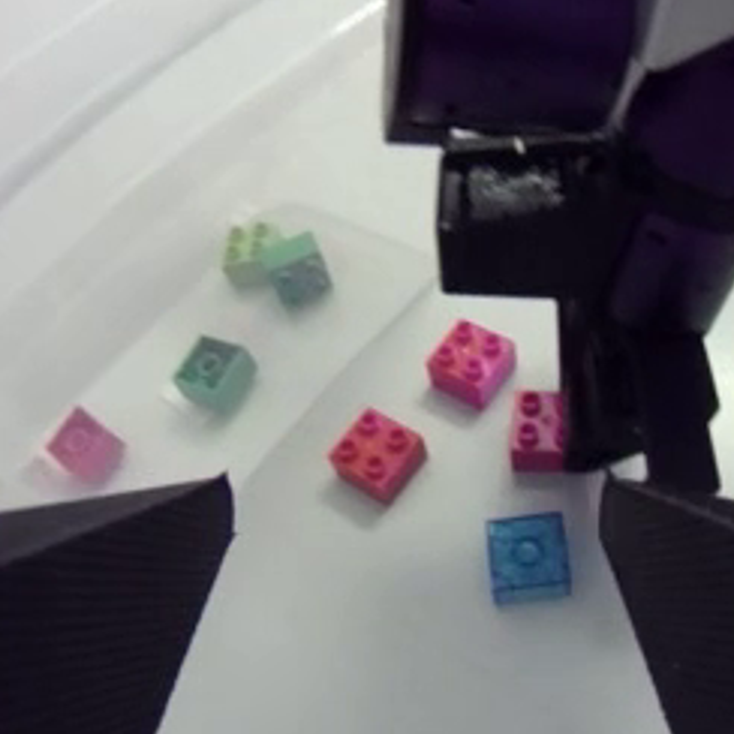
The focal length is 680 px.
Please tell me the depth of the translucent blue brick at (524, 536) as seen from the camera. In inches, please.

It's roughly 10.3 inches from the lens.

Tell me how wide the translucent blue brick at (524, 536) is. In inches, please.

Just about 1.2 inches.

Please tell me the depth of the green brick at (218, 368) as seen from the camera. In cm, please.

The depth is 33.8 centimeters.

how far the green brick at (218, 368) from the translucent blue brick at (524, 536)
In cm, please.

approx 17.5 centimeters

